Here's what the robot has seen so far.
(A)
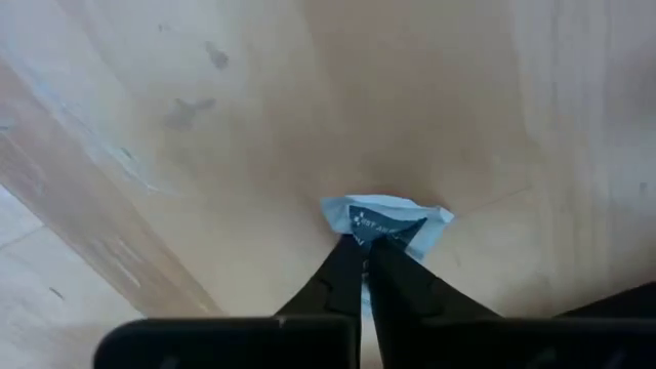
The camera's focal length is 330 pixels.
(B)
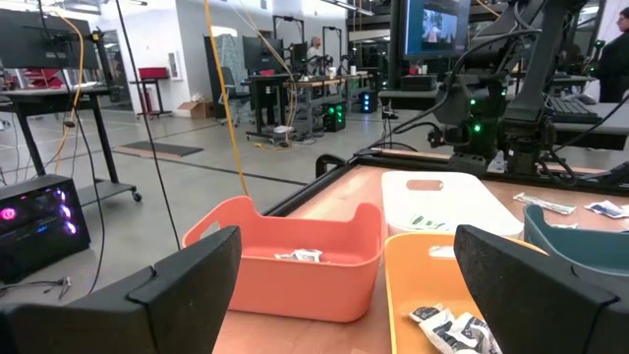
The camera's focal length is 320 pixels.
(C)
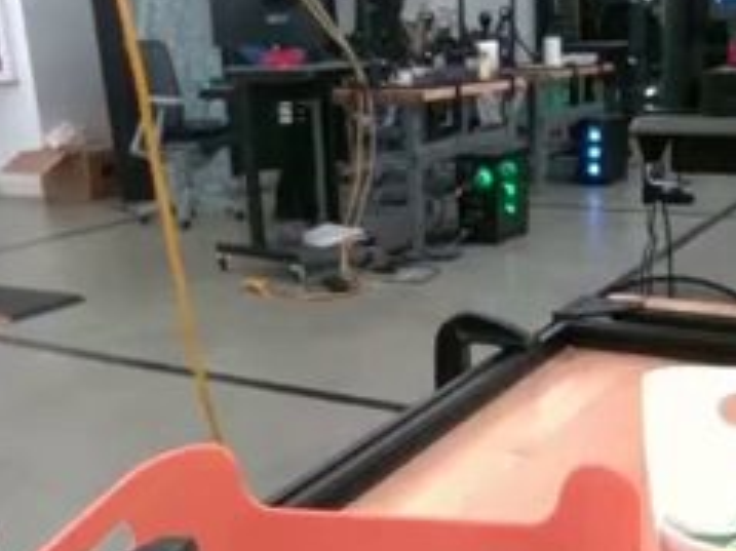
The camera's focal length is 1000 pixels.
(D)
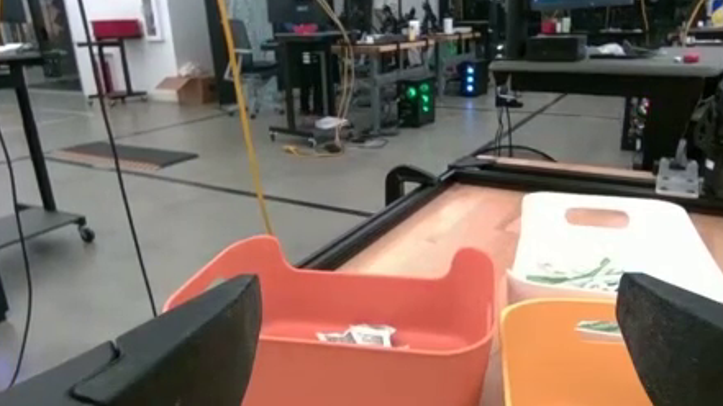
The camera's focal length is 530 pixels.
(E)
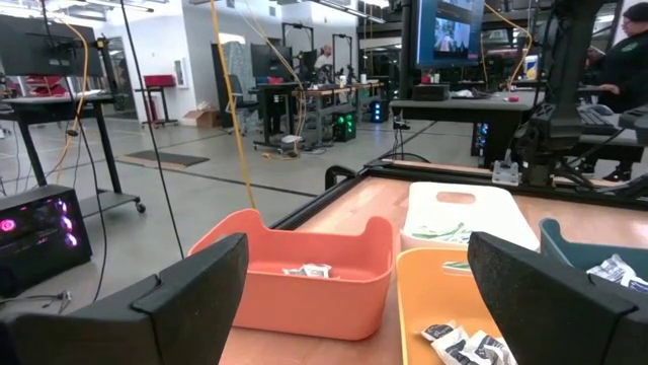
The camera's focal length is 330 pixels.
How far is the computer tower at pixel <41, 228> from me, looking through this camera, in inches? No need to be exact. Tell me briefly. 65 in, roughly.
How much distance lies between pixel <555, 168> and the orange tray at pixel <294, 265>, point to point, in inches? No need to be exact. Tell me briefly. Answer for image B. Straight line: 26 in.
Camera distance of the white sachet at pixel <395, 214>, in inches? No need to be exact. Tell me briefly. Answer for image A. It's 4 in away.
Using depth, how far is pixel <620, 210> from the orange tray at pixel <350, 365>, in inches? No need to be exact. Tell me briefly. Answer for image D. The distance is about 13 in.
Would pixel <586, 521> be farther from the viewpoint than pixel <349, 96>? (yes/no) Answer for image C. no
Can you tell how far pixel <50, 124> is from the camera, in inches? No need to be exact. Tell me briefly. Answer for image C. Pixel <50, 124> sits about 198 in away.
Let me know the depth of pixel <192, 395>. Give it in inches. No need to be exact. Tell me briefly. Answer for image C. 106 in or so.
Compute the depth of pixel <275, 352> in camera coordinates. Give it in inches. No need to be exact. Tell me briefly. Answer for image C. Around 118 in.
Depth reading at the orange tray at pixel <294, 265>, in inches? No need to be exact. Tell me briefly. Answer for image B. It's roughly 11 in from the lens.
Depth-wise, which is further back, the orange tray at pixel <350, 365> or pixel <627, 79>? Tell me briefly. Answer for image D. It would be pixel <627, 79>.
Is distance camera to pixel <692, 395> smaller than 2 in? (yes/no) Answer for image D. no
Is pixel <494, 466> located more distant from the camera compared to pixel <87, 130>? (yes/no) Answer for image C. no
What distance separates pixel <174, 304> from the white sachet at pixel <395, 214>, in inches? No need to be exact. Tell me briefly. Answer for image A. It comes to 3 in.
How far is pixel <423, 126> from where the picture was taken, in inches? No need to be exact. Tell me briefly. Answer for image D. 162 in.
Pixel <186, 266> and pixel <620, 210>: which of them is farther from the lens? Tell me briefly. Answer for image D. Pixel <186, 266>, by depth.
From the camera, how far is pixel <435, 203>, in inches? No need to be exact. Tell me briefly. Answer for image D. Pixel <435, 203> sits about 29 in away.
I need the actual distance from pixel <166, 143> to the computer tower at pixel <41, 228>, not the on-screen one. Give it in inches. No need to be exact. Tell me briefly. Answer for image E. I'd say 108 in.
